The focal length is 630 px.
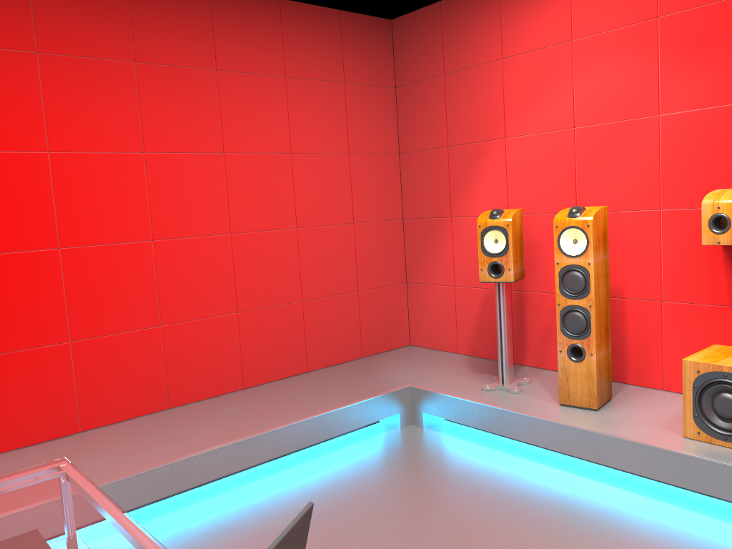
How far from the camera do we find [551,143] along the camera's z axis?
3864mm

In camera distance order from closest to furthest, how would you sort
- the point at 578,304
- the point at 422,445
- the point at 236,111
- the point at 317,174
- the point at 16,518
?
1. the point at 16,518
2. the point at 578,304
3. the point at 422,445
4. the point at 236,111
5. the point at 317,174

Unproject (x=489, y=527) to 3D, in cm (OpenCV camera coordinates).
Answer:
(52, 106, 266)

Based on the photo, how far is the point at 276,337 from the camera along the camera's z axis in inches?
166

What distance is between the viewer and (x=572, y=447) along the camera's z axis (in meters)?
3.08

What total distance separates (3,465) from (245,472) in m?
1.16

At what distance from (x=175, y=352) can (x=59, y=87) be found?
1580mm

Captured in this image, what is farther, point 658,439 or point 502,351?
point 502,351

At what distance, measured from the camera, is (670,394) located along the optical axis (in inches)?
136

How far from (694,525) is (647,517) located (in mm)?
175

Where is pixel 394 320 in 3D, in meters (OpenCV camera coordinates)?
(0.22, 0.36, 4.91)

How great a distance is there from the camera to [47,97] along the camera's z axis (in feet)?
10.7

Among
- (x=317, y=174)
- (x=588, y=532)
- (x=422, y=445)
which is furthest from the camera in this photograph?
(x=317, y=174)

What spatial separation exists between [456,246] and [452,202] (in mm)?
312

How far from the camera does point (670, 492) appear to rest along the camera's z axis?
287 cm

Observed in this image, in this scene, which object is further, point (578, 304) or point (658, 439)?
point (578, 304)

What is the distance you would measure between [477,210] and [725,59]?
172cm

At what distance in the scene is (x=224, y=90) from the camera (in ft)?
12.8

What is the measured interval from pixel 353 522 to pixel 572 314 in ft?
4.93

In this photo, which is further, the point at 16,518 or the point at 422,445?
the point at 422,445

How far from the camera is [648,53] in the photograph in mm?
3364

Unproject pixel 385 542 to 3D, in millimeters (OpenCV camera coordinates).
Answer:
(80, 1096, 2595)

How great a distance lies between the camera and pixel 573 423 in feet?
10.2
